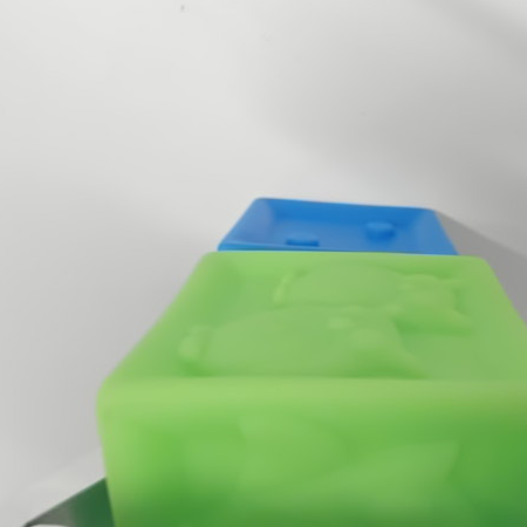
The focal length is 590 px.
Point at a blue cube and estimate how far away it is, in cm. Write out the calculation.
Position in the image: (275, 224)
Endpoints: (236, 224), (442, 228)
Size in pixels = sqrt((442 - 236)**2 + (228 - 224)**2) = 206 px
Physical size ~ 5.3 cm
Depth = focal length * physical size / size in pixels = 590 * 5.3 / 206 = 15.2 cm
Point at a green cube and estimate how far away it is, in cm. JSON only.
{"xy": [312, 394], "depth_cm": 6.9}
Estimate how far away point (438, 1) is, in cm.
15.8
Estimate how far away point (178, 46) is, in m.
0.16
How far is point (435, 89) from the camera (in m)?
0.16
